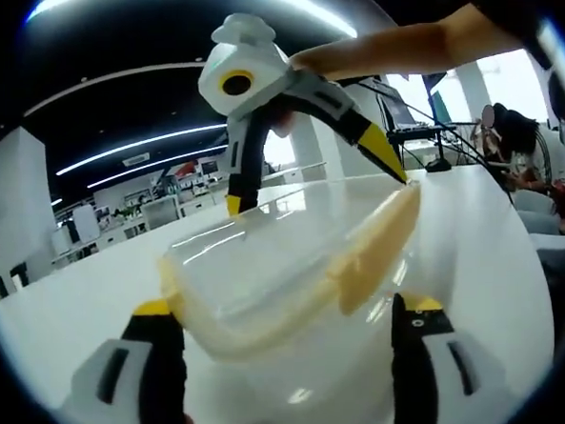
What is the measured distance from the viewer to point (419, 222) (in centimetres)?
23.5

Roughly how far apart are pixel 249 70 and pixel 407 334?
0.193 meters

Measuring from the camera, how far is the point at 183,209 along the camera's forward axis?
219.2 centimetres

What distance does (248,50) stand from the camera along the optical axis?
0.116 meters

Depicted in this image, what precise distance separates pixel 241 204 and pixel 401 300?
0.549ft

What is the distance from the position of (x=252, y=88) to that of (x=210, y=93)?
0.037m

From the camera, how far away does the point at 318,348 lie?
0.112m

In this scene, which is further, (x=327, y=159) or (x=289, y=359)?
(x=327, y=159)

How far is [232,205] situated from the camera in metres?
0.206

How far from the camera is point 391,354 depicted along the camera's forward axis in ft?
0.279

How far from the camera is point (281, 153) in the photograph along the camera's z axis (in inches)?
194.52

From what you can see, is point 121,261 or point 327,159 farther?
point 327,159

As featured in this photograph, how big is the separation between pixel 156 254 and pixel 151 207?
1.736 metres

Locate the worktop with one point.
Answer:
(471, 234)

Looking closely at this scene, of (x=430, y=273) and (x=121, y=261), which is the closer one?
(x=430, y=273)

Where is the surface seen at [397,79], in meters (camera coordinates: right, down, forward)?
(2.614, -2.963, 3.247)

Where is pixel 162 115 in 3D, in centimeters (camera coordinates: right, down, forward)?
(-244.5, -192.8, 320.6)

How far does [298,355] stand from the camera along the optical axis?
0.359 ft
